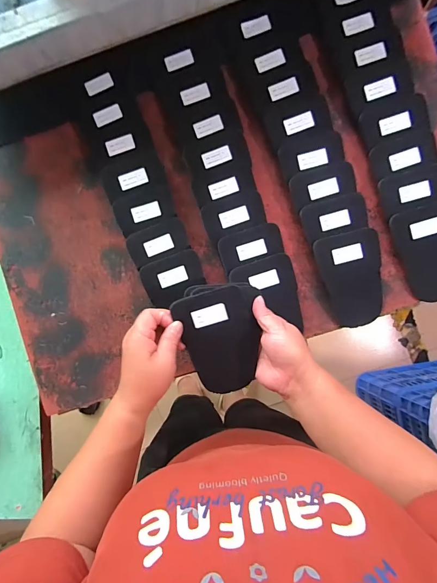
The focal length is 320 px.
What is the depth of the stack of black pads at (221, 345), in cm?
40.8
